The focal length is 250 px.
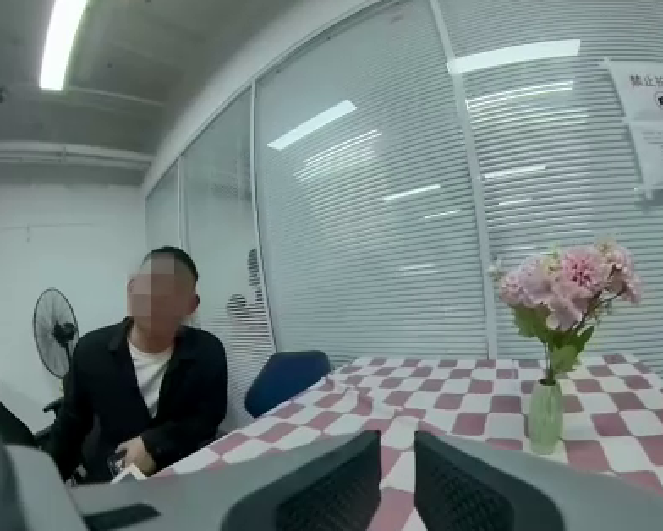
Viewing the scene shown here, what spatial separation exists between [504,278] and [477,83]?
0.847 m

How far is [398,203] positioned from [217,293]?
140.8 centimetres

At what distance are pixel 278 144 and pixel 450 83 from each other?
0.883 m

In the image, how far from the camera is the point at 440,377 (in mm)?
644

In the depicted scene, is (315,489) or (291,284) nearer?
(315,489)

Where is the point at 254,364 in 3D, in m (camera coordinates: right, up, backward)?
(-0.497, -0.595, -1.523)

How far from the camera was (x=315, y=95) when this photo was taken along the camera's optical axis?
46.71 inches

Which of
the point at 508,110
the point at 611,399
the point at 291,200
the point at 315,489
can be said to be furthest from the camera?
the point at 291,200

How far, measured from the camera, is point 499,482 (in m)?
0.047

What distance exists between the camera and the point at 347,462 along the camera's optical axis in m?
0.070

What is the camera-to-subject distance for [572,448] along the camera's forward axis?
21.8cm

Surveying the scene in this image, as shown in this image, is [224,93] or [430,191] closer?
[430,191]

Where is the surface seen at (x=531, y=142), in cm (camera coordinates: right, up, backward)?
(59.5, 41.8, -61.7)

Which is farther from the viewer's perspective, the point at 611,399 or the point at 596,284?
the point at 611,399

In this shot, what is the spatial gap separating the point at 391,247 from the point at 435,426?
2.148 feet

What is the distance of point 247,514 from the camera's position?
4.3 centimetres

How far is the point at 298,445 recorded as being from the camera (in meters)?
0.454

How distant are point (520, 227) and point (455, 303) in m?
0.327

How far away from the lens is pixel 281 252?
4.302 feet

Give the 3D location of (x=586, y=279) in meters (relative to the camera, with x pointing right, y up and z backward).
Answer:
(0.256, -0.005, -0.179)

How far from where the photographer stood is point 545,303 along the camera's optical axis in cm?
20.5

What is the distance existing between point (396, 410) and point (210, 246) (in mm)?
1720

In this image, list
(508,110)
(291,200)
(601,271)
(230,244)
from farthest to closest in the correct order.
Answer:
(230,244), (291,200), (508,110), (601,271)
